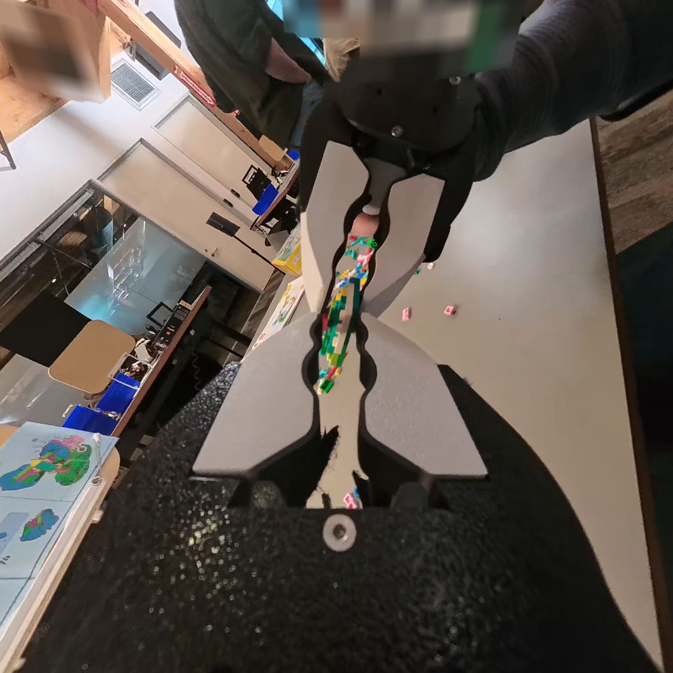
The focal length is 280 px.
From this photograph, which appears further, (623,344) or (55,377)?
(55,377)

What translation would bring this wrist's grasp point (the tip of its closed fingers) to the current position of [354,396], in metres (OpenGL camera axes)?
(0.021, -0.081, -0.194)

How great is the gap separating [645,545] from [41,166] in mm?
4967

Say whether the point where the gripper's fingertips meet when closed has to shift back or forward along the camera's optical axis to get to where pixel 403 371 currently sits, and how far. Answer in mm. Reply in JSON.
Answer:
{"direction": "back", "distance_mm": 52}

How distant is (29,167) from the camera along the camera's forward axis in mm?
3076

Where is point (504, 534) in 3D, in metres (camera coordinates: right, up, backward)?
(0.032, -0.037, -0.053)

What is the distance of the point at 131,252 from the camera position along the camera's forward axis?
3594 mm

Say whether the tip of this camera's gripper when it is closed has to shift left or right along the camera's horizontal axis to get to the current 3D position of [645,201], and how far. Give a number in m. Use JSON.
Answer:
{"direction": "right", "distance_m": 0.975}

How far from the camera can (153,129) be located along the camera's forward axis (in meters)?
3.929

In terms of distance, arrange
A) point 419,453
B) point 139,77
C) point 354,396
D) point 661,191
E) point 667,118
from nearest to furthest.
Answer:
point 419,453
point 354,396
point 661,191
point 667,118
point 139,77

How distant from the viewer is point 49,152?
320.3 centimetres

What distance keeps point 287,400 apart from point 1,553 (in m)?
0.504

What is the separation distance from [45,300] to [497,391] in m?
1.815

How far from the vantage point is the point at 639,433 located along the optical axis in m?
0.149

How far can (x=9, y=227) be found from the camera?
2913 millimetres

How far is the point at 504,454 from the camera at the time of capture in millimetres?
67

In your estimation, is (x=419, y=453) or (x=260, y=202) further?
(x=260, y=202)

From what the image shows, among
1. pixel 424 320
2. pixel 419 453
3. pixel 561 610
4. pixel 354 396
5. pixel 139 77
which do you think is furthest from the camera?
pixel 139 77

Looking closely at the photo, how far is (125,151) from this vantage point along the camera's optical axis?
11.994ft

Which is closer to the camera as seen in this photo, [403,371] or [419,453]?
[419,453]

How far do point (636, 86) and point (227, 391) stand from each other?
327 millimetres

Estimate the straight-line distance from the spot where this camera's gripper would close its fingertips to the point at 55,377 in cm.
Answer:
176.3

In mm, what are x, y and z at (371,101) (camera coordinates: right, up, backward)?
(18, 121, -145)

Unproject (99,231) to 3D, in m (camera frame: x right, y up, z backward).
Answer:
(-2.875, 1.273, -3.423)

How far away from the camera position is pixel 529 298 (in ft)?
0.763

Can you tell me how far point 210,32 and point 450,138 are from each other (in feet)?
4.751

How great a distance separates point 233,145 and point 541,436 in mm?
5805
